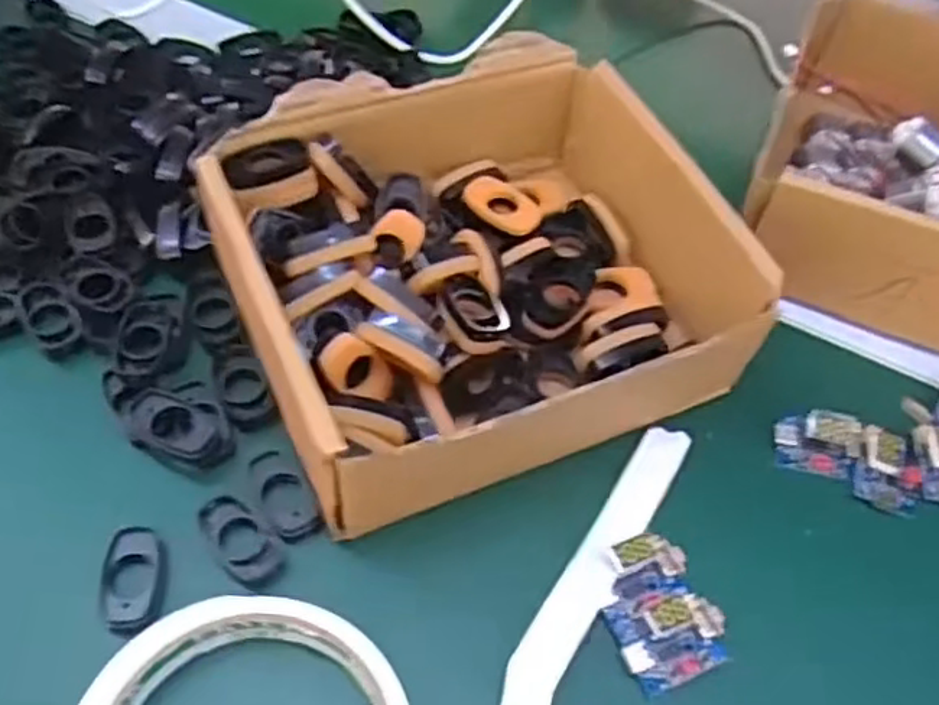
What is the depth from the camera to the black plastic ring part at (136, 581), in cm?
26.7
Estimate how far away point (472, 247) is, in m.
0.290
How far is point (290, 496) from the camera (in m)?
0.286
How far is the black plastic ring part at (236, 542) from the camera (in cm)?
27.9
